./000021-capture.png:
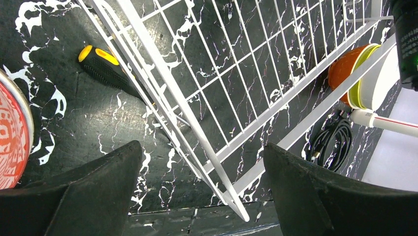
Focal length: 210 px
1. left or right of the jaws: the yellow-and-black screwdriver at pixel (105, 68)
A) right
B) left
B) left
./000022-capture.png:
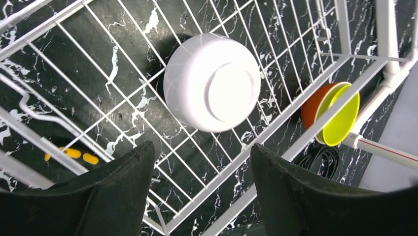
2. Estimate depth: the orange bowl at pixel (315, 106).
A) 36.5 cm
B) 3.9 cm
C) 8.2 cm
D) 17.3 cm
A) 36.5 cm
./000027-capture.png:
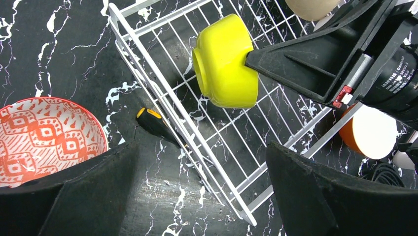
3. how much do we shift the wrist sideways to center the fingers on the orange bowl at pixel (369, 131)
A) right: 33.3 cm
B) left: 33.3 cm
A) right: 33.3 cm
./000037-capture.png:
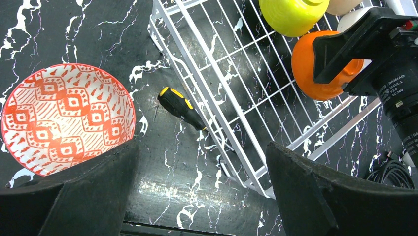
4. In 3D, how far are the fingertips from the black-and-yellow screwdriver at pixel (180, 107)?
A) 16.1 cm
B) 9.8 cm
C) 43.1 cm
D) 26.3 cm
A) 16.1 cm
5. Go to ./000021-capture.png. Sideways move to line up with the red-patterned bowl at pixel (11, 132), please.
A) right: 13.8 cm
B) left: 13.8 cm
B) left: 13.8 cm
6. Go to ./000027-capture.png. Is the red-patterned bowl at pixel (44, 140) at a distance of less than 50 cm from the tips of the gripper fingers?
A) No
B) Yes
B) Yes
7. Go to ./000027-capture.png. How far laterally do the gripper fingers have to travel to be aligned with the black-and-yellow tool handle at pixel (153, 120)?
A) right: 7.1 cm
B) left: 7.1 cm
B) left: 7.1 cm
